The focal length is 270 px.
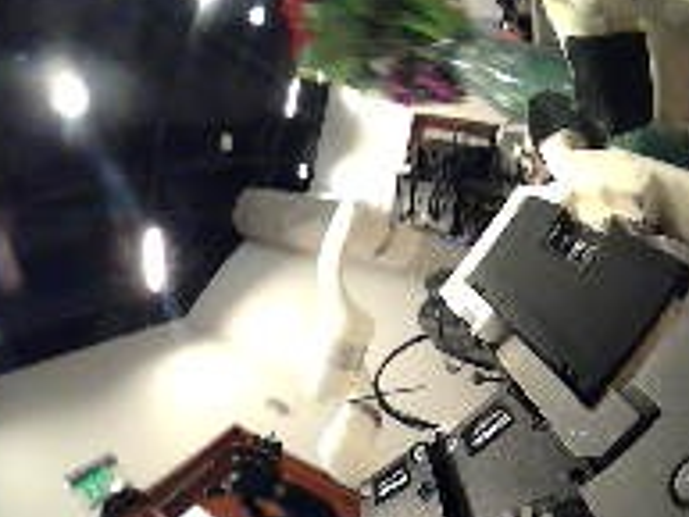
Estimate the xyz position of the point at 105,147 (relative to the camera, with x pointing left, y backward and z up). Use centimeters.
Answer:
(205.1, -174.2, 101.2)

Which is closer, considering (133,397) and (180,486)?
(180,486)

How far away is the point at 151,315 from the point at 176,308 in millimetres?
307

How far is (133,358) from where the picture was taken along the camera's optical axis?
2.03 meters

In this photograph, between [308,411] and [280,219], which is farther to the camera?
[280,219]

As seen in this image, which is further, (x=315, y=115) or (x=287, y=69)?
(x=315, y=115)

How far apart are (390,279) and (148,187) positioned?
2589 millimetres

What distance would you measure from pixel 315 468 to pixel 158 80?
3.43 m

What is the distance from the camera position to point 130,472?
1.13 m

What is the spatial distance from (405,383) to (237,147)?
9.998ft

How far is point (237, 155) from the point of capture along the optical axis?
9.815ft

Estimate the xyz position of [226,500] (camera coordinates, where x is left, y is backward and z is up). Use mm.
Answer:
(702, -1133, -1434)

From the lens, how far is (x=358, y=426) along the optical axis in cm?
41.6

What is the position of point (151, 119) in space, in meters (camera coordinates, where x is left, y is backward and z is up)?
(1.776, -2.020, 1.341)

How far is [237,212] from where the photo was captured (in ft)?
10.36

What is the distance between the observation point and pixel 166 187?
2.37m

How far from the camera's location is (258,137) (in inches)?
124.51

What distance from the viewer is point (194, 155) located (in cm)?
253.3

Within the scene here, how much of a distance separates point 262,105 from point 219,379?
311.5 centimetres

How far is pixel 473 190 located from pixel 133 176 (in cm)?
287.1

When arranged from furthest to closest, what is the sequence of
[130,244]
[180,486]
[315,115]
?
[315,115] → [130,244] → [180,486]

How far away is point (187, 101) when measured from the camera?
2252mm

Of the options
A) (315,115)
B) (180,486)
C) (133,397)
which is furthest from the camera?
(315,115)
